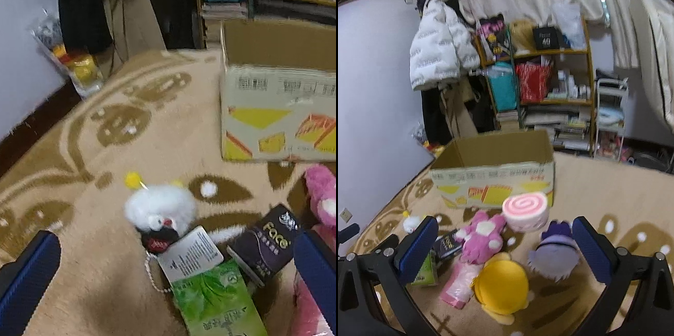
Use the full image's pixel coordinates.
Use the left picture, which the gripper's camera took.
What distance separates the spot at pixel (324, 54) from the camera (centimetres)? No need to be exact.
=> The camera is 31cm from the spot at pixel (324, 54).
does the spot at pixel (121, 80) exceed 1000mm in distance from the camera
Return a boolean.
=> false
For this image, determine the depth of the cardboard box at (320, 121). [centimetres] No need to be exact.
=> That's 24cm.
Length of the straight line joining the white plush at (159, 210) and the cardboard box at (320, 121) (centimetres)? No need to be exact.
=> Somewhere around 18cm.
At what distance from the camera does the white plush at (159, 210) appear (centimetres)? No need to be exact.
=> The white plush at (159, 210) sits about 23cm away.
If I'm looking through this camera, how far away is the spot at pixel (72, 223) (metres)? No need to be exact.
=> The spot at pixel (72, 223) sits about 0.27m away.
